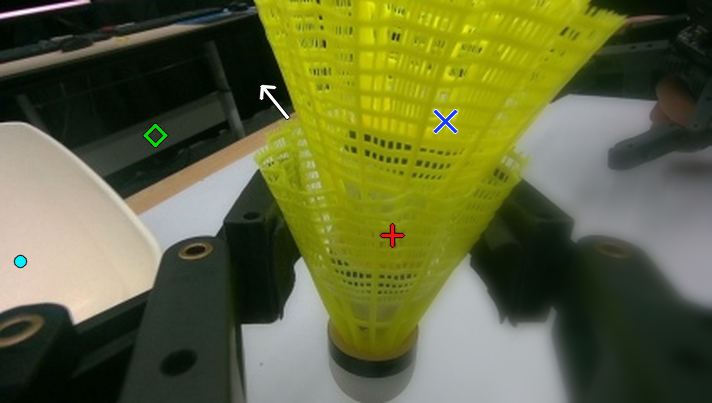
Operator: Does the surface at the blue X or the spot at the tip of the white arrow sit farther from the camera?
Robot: the spot at the tip of the white arrow
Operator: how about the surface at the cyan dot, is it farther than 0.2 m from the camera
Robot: yep
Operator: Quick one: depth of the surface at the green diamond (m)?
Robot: 1.67 m
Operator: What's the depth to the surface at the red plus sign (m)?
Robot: 0.07 m
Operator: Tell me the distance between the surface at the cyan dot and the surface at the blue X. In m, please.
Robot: 0.32 m
